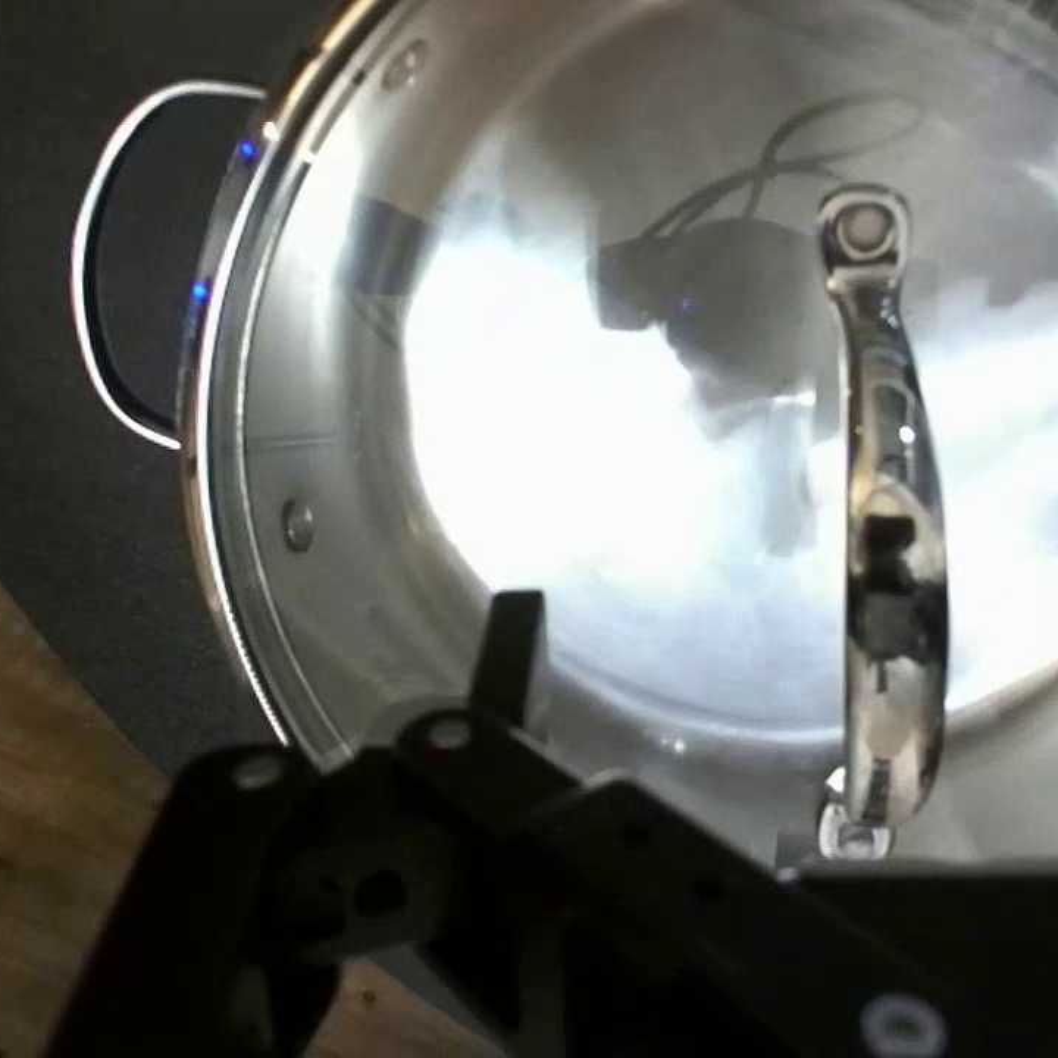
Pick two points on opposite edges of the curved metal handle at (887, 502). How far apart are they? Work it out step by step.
Actual size ≈ 9.5 cm
Edges: (874, 187), (902, 819)
Size in the image = √((902 − 874)² + (819 − 187)²) = 633 px
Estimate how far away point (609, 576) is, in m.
0.328
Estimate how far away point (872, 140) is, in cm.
28.3
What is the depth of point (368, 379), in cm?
30.1
